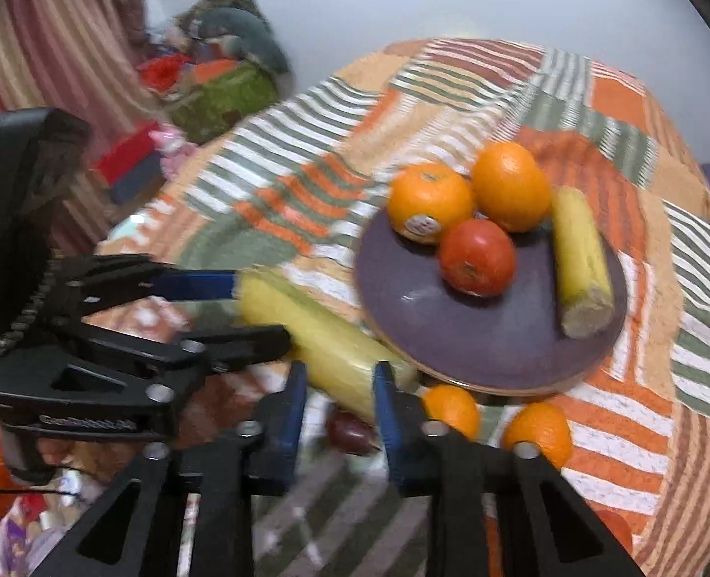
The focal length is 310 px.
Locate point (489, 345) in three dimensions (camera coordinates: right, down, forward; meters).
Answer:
(0.075, 0.031, 0.156)

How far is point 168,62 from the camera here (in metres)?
1.013

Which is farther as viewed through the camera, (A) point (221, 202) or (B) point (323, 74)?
(B) point (323, 74)

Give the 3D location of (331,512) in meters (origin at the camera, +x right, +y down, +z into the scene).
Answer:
(-0.009, 0.100, 0.110)

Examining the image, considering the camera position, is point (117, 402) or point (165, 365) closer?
point (117, 402)

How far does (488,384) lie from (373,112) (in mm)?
365

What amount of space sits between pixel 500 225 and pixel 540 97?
30.7 centimetres

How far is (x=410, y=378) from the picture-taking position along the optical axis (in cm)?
13.7

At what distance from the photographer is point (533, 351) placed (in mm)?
146

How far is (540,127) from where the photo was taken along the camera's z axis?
0.284 m

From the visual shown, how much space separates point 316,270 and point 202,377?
0.130 metres

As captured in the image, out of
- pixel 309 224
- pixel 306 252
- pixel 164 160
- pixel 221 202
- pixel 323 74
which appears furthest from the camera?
pixel 323 74

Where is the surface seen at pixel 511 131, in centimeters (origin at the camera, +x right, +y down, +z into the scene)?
(18.4, -18.2, 28.7)

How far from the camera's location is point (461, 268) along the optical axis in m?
0.160

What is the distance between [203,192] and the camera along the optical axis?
1.042 feet

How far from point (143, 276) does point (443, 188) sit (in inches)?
7.38

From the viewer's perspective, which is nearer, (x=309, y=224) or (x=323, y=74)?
(x=309, y=224)

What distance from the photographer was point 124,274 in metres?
0.128

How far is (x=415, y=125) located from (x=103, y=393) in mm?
380

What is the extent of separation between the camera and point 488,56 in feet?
1.218

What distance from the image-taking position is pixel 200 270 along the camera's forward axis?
6.37 inches

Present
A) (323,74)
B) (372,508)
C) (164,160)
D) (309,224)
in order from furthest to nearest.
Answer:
(323,74), (164,160), (309,224), (372,508)

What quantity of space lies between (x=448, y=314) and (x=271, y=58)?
1.560m
